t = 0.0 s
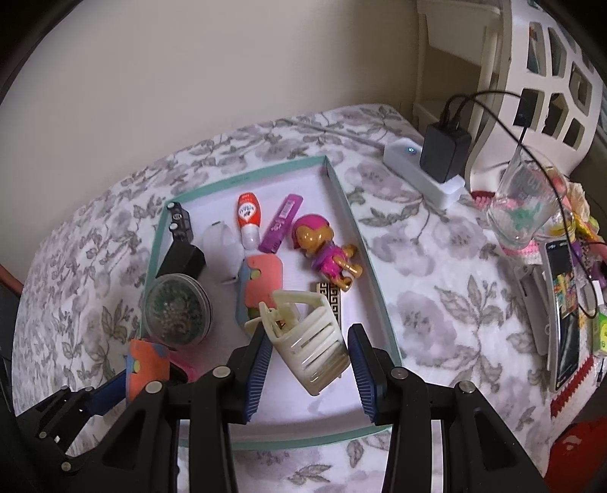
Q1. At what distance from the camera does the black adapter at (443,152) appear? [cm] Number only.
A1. 19.6

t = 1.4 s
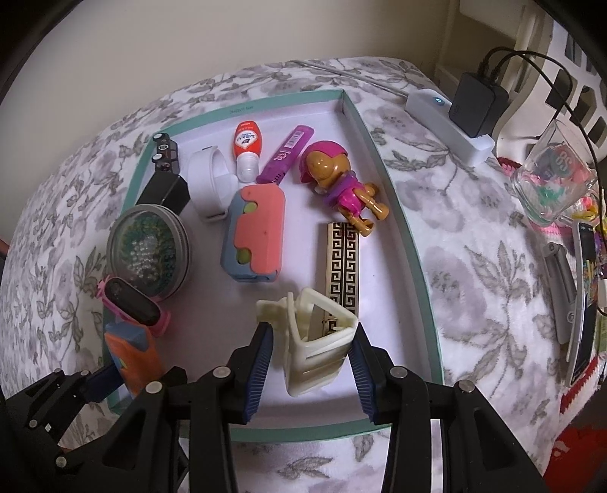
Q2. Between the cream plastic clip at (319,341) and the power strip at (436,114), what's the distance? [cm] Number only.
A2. 26.3

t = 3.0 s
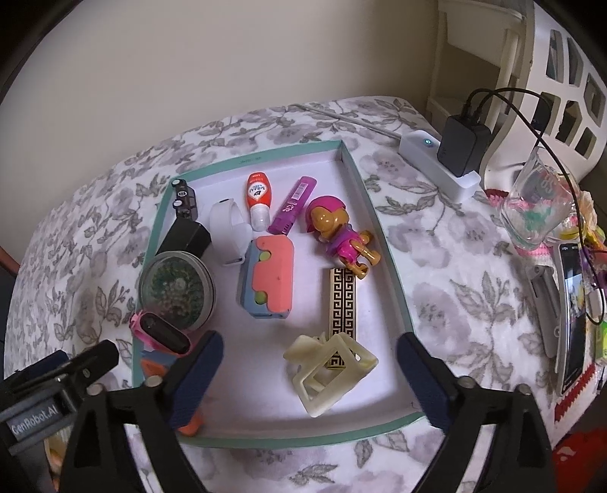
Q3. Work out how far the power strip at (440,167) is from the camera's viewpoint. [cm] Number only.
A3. 22.6

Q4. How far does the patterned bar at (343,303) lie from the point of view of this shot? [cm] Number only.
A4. 17.3

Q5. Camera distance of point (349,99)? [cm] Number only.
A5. 37.6

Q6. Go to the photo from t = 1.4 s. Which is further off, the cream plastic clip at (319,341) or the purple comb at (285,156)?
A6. purple comb

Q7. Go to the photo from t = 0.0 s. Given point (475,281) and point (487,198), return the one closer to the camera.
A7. point (475,281)

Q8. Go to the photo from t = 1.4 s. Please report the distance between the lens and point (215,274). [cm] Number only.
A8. 16.4

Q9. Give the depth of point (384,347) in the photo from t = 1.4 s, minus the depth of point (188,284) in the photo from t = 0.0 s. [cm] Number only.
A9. -4.1

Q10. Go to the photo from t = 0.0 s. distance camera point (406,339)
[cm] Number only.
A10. 18.4

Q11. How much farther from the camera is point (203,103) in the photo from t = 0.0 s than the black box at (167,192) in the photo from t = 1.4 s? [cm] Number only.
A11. 19.3

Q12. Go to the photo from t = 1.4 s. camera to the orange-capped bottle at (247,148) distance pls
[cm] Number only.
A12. 18.2

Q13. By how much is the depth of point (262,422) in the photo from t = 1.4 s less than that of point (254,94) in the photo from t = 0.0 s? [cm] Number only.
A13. 24.0

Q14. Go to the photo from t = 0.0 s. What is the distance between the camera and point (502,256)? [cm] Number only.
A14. 20.5

